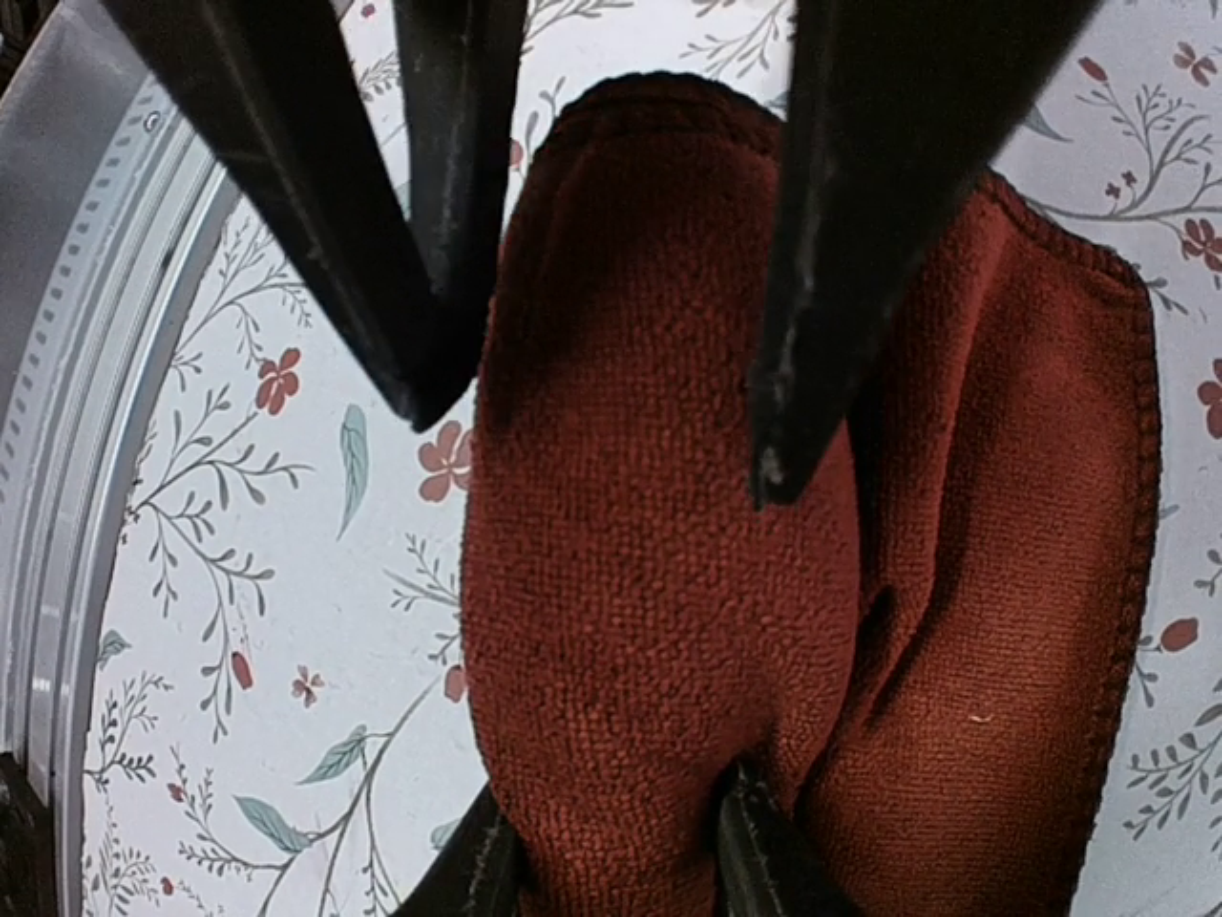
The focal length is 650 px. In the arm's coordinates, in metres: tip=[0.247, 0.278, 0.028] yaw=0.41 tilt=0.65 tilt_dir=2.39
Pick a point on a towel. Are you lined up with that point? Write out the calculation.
Towel: pixel (909, 639)
Where the gripper would land if lowered straight down: (622, 787)
Error right in the image ≈ 0.045 m
Error up in the image ≈ 0.022 m
Image right, in the arm's axes = (cos(yaw), sin(yaw)) = (cos(0.41), sin(0.41)) = (0.917, 0.399)
Image up, in the arm's axes = (-sin(yaw), cos(yaw)) = (-0.399, 0.917)
Move = error right × image right + error up × image up = 0.045 × (0.917, 0.399) + 0.022 × (-0.399, 0.917) = (0.032, 0.038) m
Target = tip + move = (0.247, 0.278) + (0.032, 0.038) = (0.279, 0.316) m
Distance to move = √(0.032² + 0.038²) = 0.050 m
Lined up (within 0.02 m)? 0.050 ≥ 0.02, so no
